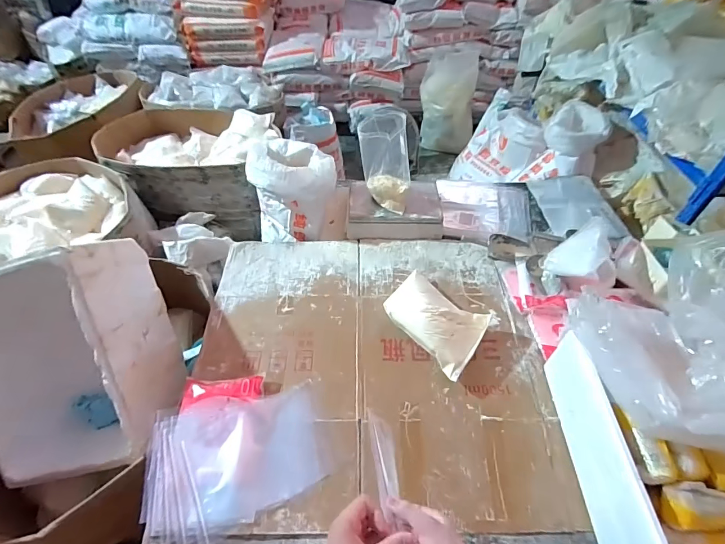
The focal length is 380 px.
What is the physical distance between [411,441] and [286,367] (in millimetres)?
378

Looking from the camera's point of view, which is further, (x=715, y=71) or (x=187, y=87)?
(x=187, y=87)

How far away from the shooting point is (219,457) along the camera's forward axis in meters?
0.865

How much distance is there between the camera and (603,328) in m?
0.734

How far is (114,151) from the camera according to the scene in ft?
5.722

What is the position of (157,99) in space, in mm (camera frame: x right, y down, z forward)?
(-1095, -918, 2018)

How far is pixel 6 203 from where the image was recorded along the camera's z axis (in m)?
1.493

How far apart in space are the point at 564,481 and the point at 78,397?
1.354 m

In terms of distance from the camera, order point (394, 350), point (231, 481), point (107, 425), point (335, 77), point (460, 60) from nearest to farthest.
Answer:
point (231, 481), point (394, 350), point (107, 425), point (460, 60), point (335, 77)

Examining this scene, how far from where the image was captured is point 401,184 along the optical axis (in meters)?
1.282

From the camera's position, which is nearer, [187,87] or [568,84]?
[568,84]

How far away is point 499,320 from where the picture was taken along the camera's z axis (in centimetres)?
110.3

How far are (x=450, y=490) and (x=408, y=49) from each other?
262.2 centimetres

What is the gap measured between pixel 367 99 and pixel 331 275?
1900mm

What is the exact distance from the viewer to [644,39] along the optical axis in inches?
52.92

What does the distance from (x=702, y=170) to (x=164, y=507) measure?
5.559 feet

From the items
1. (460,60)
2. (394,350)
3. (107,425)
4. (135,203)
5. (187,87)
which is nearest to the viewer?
(394,350)

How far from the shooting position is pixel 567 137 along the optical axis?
5.053ft

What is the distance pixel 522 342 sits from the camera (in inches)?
42.07

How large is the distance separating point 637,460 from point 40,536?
4.113ft

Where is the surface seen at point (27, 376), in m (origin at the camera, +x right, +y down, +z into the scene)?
(-0.927, 0.289, 1.047)

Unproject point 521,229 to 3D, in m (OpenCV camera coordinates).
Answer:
(0.582, -0.156, 1.385)

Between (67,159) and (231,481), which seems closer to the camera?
(231,481)
